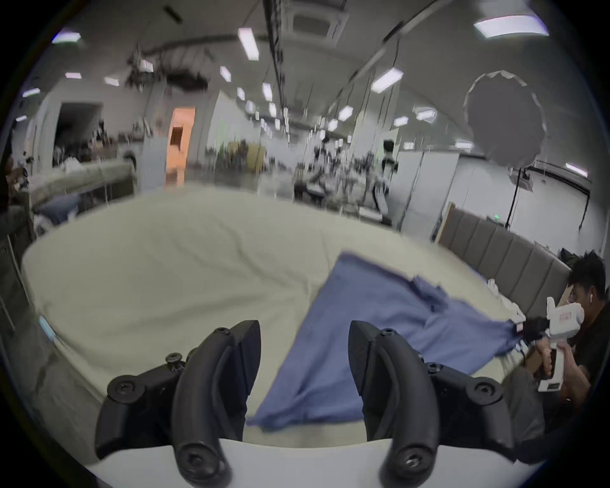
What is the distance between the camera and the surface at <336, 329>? 0.26m
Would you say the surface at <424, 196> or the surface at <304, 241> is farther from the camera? the surface at <424, 196>
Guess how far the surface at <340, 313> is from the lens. 0.30m
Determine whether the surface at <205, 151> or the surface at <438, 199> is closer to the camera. the surface at <438, 199>
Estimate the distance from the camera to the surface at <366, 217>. 2.60m
